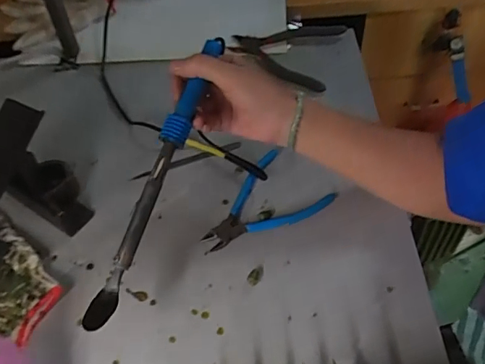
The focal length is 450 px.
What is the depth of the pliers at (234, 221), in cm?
50.1
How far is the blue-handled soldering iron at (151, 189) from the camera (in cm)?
41.1
